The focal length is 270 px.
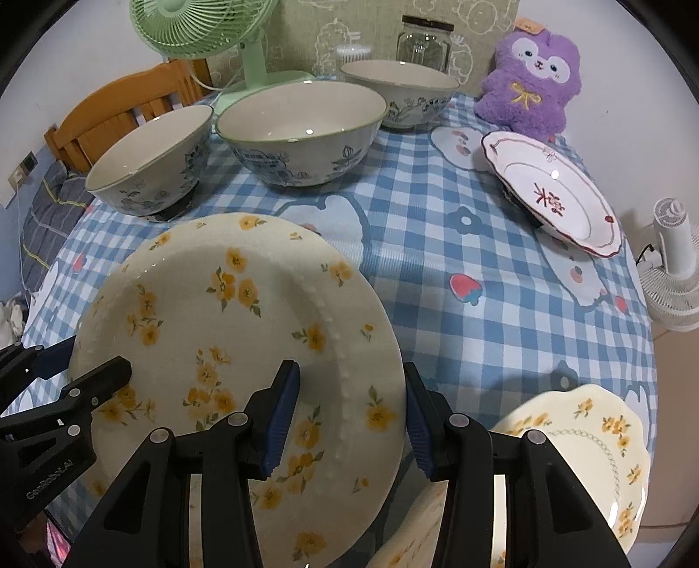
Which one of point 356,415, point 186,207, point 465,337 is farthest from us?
point 186,207

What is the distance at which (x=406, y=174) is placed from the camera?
0.707ft

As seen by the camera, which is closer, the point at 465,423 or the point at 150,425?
the point at 465,423

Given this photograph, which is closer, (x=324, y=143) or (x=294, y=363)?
(x=294, y=363)

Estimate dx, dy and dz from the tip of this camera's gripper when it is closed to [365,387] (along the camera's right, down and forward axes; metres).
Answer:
(0.006, -0.003, -0.028)

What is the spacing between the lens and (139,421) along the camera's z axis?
113 mm

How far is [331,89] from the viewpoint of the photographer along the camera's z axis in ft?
0.601

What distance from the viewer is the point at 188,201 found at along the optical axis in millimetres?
202

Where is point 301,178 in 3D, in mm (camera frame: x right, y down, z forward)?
(-31, -82, 166)

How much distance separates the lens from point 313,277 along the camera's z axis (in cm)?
12.3

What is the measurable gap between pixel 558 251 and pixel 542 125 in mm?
222

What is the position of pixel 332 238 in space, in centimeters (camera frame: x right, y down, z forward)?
(-1.0, -4.2, 18.1)

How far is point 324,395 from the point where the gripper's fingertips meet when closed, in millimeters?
23

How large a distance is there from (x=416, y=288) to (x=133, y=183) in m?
0.204

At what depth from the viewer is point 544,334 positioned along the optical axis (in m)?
0.148

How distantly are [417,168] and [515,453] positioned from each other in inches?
9.12

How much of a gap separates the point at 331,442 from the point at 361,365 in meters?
0.034

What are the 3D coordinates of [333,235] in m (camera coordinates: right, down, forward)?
(-0.010, -0.045, 0.182)

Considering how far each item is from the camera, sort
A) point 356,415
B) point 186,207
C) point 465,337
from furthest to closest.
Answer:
point 186,207 → point 465,337 → point 356,415

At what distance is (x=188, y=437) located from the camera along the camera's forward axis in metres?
0.068

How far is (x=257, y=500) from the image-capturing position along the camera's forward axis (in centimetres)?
9.6

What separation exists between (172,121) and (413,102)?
0.760ft

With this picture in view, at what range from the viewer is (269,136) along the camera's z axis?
193 mm

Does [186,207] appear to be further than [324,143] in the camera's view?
Yes

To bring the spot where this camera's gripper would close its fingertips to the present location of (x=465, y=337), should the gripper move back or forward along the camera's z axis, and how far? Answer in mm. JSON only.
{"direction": "forward", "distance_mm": 19}

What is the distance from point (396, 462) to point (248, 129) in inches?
9.45

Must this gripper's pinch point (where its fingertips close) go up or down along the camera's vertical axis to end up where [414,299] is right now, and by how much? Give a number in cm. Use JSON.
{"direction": "up", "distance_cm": 3.7}
